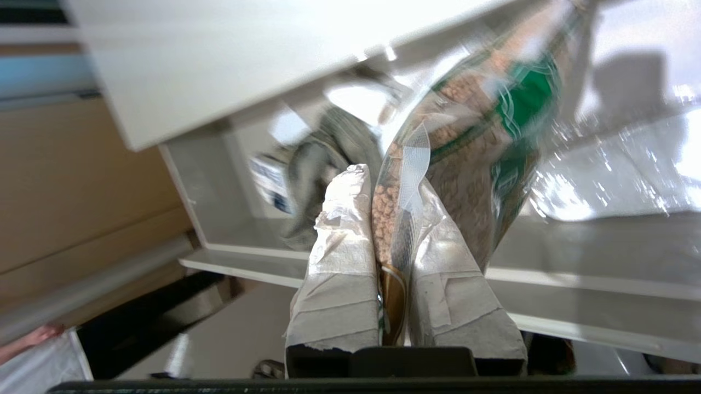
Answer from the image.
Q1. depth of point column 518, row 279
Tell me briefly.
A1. The depth of point column 518, row 279 is 40.1 centimetres.

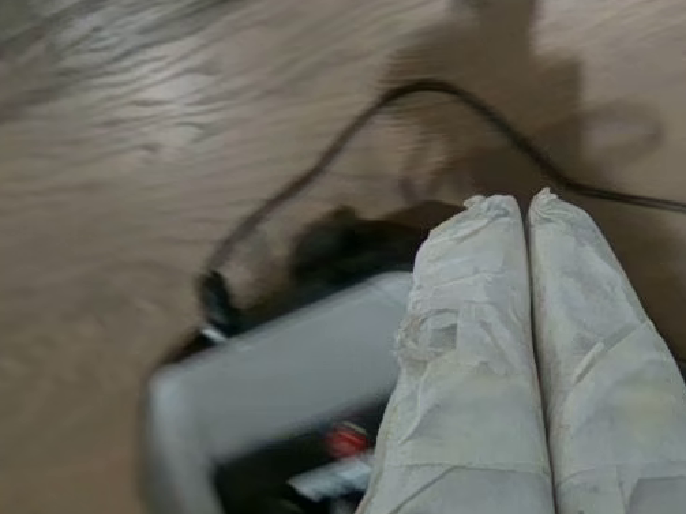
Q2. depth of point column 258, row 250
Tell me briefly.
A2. The depth of point column 258, row 250 is 95.3 centimetres.

